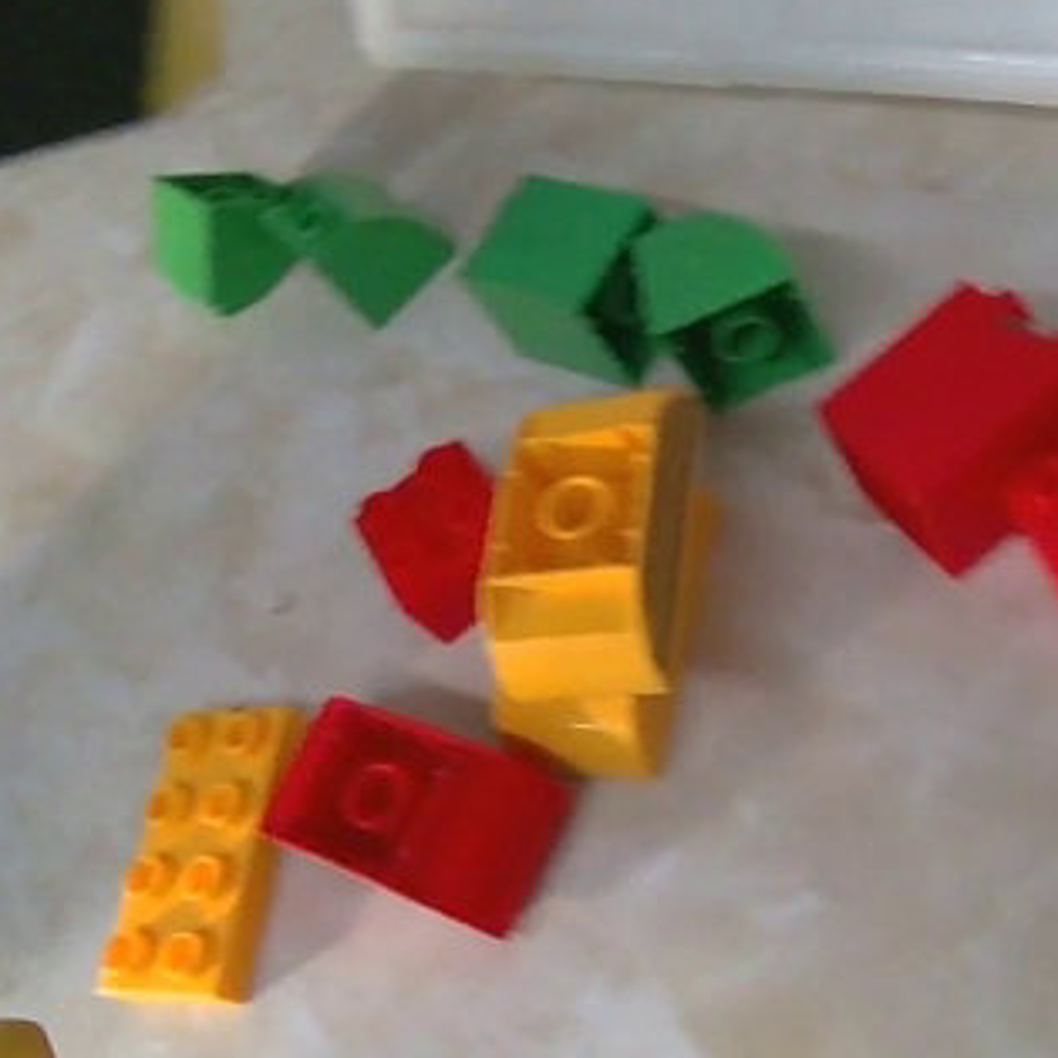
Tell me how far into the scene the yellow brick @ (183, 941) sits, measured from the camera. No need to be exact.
27cm

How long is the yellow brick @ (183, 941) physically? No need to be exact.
6cm

